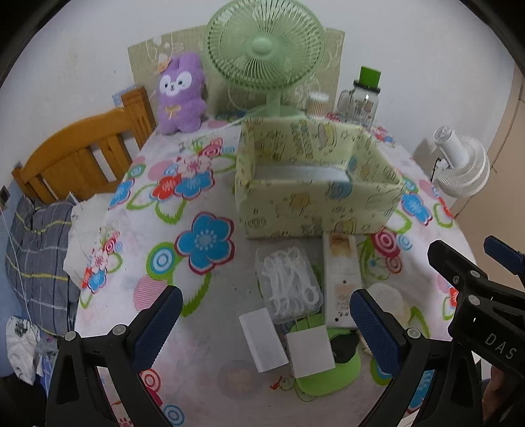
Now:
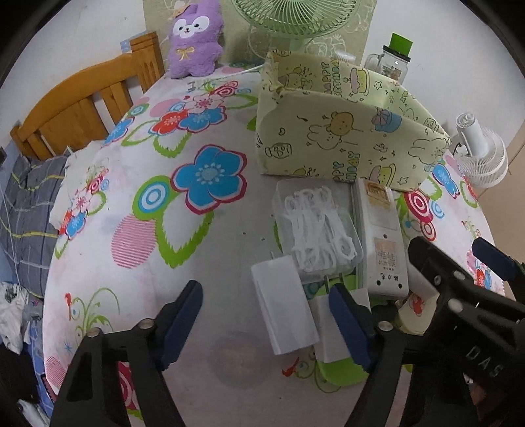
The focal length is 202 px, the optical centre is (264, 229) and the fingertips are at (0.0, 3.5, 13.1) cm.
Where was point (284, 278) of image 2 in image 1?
[262, 322]
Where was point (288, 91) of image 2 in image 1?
[255, 185]
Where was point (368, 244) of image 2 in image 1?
[329, 290]
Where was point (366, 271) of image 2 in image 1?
[326, 311]
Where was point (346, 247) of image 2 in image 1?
[310, 294]
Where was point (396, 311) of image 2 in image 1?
[358, 338]
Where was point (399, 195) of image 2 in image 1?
[366, 238]
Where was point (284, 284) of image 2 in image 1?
[262, 327]
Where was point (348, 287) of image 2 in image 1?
[312, 325]
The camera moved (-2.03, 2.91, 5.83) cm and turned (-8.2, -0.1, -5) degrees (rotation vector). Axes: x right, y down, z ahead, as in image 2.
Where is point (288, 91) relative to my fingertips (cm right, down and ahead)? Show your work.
In image 1: (255, 185)
Lens distortion: too large to triangulate
Estimated depth ≈ 11.5 cm
Right of the camera ≈ 1.7 cm
Down from the camera ≈ -9.5 cm
Offset = (right, down, depth) − fingertips = (1.7, -9.5, 11.5) − (0.0, 3.5, 13.1) = (1.7, -13.0, -1.6) cm
Is that point where the fingertips would close? no
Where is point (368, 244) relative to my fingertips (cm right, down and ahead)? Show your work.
In image 1: (329, 290)
Lens distortion: too large to triangulate
Estimated depth ≈ 14.7 cm
Right of the camera ≈ 8.4 cm
Down from the camera ≈ 1.2 cm
Offset = (right, down, depth) − fingertips = (8.4, 1.2, 14.7) − (0.0, 3.5, 13.1) = (8.4, -2.3, 1.6) cm
Is that point where the fingertips would close? no
